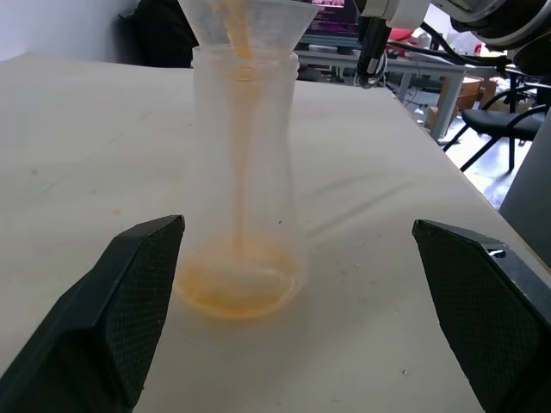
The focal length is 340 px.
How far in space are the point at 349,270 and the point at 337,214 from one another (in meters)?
0.070

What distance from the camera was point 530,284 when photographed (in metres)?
0.064

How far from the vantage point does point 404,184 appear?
1.152 feet

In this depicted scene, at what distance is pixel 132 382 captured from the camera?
6.6 centimetres

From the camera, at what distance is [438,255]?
3.53 inches

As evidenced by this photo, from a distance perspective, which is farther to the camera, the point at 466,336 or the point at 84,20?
the point at 84,20

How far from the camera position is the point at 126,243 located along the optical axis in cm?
7.2

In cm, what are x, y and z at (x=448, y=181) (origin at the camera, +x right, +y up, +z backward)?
(18.9, 3.0, -37.1)

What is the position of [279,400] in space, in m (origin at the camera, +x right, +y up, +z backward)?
(0.001, -0.084, -0.146)

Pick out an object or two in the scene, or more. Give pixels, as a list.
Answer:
- small clear funnel [245,21]

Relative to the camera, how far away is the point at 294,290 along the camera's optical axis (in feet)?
0.681

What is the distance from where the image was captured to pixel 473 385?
0.073 meters

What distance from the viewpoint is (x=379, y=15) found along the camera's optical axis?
0.154 meters

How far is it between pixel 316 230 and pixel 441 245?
0.175 m

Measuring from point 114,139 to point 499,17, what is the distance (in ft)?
1.273

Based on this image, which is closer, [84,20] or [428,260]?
[428,260]

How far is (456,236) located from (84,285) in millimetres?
81

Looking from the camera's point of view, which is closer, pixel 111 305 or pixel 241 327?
pixel 111 305
